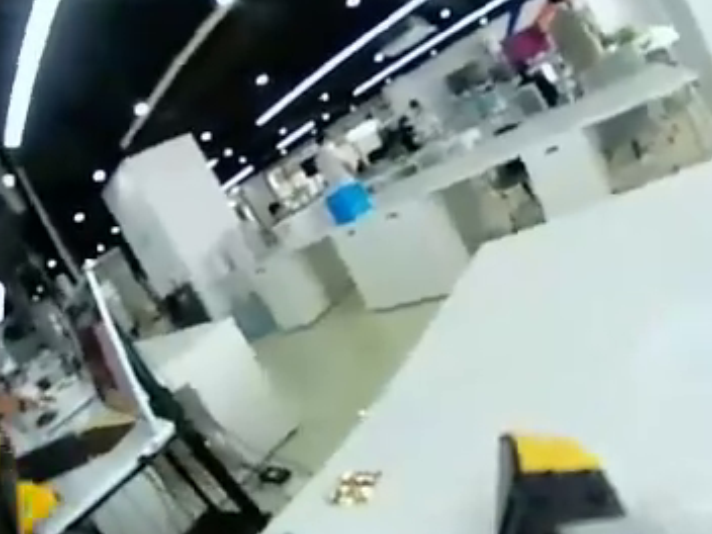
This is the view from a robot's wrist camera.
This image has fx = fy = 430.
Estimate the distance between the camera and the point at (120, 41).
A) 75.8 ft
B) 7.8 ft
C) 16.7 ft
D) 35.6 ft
B)
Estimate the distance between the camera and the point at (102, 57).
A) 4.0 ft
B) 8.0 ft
B)
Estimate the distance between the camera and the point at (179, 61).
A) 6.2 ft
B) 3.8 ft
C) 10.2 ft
C)
